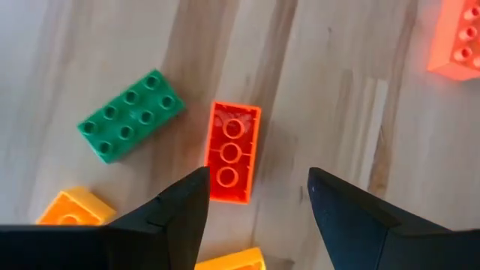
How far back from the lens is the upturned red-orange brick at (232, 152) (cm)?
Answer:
16.1
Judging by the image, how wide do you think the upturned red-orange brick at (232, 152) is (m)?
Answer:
0.033
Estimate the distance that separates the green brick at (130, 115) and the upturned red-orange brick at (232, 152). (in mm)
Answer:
69
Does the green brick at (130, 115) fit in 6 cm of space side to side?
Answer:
Yes
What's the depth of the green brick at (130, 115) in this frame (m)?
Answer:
0.154
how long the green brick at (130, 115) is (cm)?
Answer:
6.2
